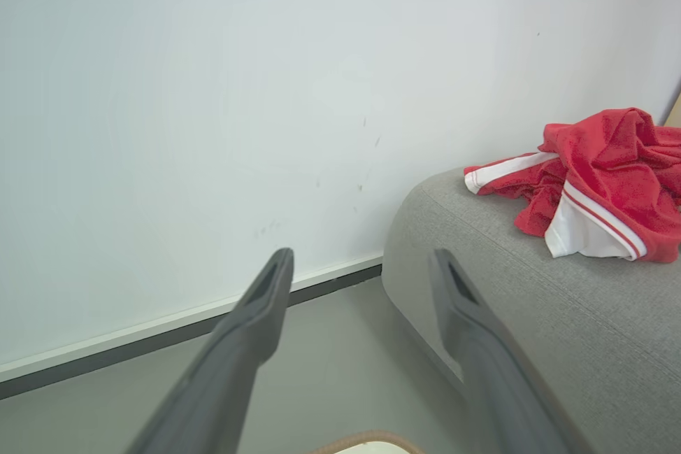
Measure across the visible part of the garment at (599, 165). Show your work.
Real span ≈ 16.2 cm
Endpoints: (595, 256), (603, 111)
Span in pixels = √((603 - 595)² + (256 - 111)²) = 145 px
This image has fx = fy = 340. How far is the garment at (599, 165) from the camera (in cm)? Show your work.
Distance from the camera = focal length × real span / span in pixels = 340 × 16.2 / 145 = 38.0 cm
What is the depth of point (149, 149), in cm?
46.3
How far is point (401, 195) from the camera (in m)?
0.76
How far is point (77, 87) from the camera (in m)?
0.39
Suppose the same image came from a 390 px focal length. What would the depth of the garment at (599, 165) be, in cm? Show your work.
Distance from the camera = focal length × real span / span in pixels = 390 × 16.2 / 145 = 43.6 cm
